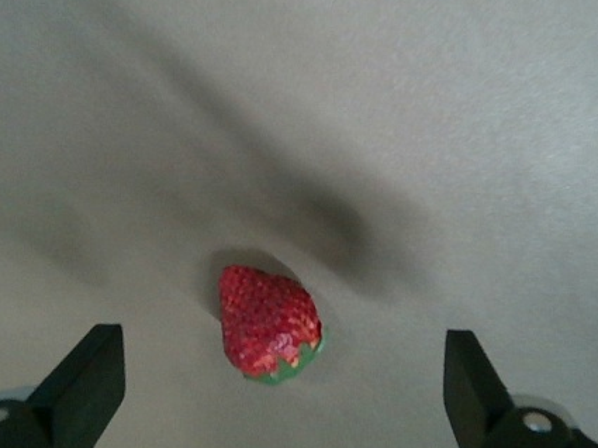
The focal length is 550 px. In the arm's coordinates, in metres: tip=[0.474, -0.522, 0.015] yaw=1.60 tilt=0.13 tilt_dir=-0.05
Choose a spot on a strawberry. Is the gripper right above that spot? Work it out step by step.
Strawberry: at (270, 321)
Where the gripper would land: (285, 357)
Gap right in the image ≈ -0.004 m
Gap up in the image ≈ 0.011 m
Image right, in the arm's axes = (cos(yaw), sin(yaw)) = (cos(1.60), sin(1.60)) = (-0.029, 1.000)
Image up, in the arm's axes = (-sin(yaw), cos(yaw)) = (-1.000, -0.029)
Move = gap right × image right + gap up × image up = -0.004 × (-0.029, 1.000) + 0.011 × (-1.000, -0.029) = (-0.011, -0.004) m
Goal = tip + move = (0.474, -0.522) + (-0.011, -0.004) = (0.463, -0.526) m
Length of the move = √((-0.011)² + (-0.004)²) = 0.012 m
Lined up (within 0.02 m)? 0.012 < 0.02, so yes
